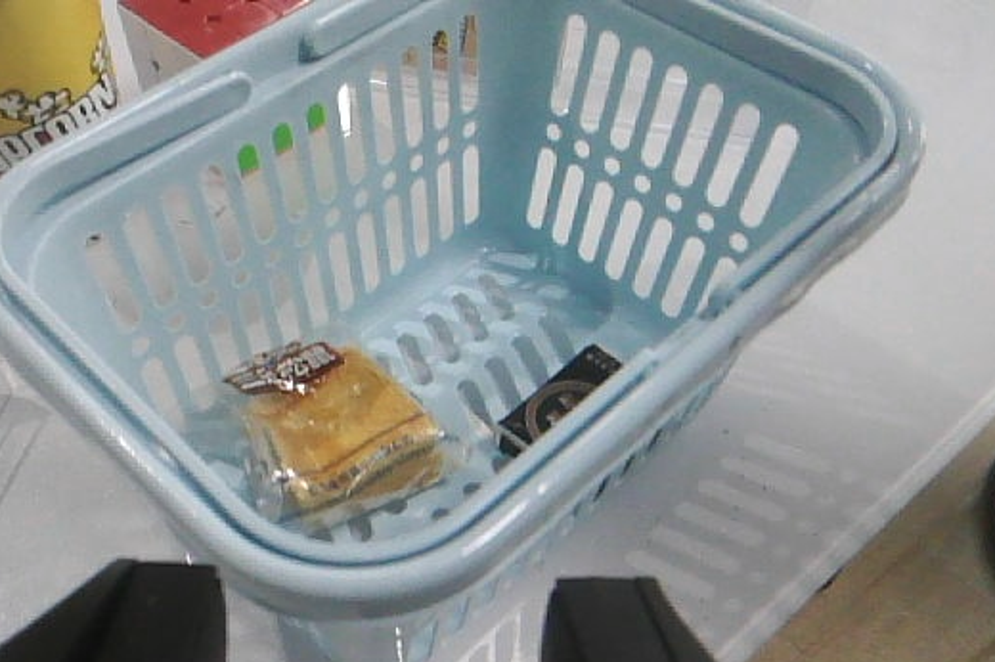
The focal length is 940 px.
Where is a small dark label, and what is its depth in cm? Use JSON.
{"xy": [594, 364], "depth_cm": 47.3}
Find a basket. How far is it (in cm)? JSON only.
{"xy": [496, 186], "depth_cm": 53.3}
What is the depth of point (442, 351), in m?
0.510
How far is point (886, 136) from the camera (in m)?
0.328
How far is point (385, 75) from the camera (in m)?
0.444
